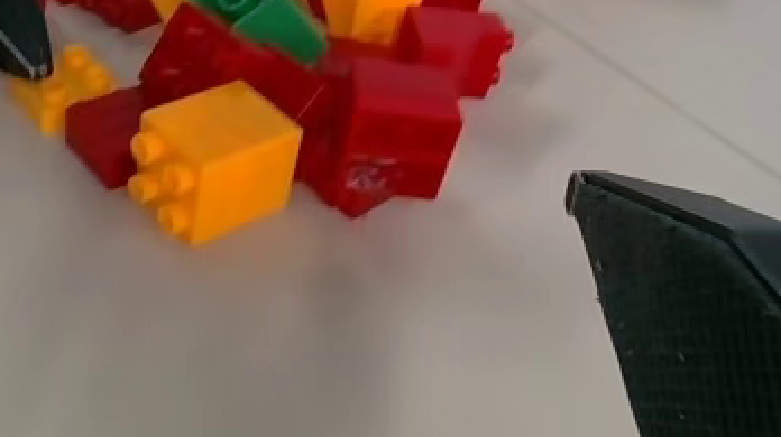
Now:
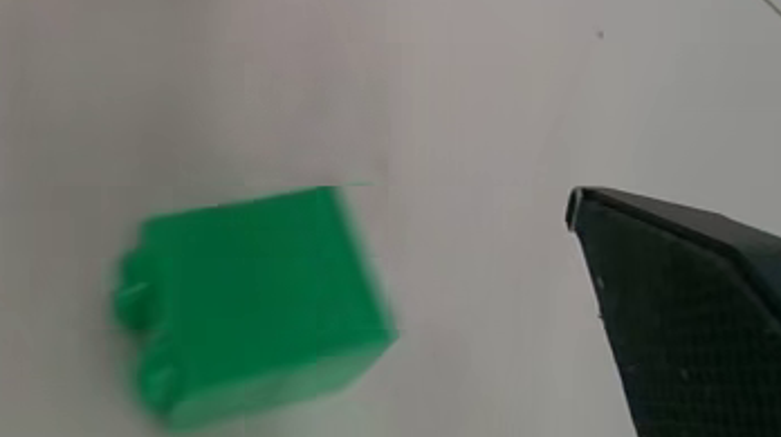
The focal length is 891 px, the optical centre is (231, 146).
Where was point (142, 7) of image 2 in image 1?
[521, 373]
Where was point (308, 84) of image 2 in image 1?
out of view
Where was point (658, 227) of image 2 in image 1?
on the gripper
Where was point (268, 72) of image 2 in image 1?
out of view
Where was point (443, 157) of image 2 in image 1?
out of view
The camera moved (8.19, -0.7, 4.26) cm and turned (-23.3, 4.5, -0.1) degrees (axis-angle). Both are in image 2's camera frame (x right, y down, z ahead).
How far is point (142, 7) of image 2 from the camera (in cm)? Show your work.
Match in image 1: (521, 373)
Lens distortion: small
Without the rotation = (521, 373) rotated by (23.3, -4.5, 0.1) degrees = (440, 4)
Disparity in x = 440 − 142 = 298 px
Pixels from centre = 440 − 231 = 209 px
Depth = (focal length × move right − pixels from centre × move ahead) ÷ disparity = (891 × 8.19 − 209 × 4.26) ÷ 298 = (7297.29 − 890.34) ÷ 298 = 6406.95 ÷ 298 = 21.5 cm
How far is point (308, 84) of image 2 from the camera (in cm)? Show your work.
Match in image 1: out of view, so can't triangulate
Estimated depth ≈ 21.0 cm
